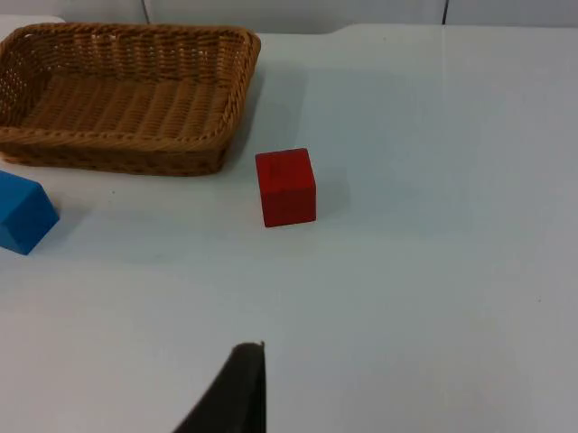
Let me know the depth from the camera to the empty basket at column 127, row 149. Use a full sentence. The depth of the empty basket at column 127, row 149 is 50.1 centimetres.
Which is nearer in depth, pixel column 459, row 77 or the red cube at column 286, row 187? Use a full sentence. Comparing how far pixel column 459, row 77 and the red cube at column 286, row 187 are from the camera, the nearer is the red cube at column 286, row 187.
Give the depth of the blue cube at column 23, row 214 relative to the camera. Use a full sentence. Relative to the camera, the blue cube at column 23, row 214 sits at a depth of 48.2 centimetres.
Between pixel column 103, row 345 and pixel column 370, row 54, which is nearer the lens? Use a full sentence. Comparing pixel column 370, row 54 and pixel column 103, row 345, the smaller distance from the camera belongs to pixel column 103, row 345.
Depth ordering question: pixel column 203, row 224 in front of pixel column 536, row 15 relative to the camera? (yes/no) Yes.
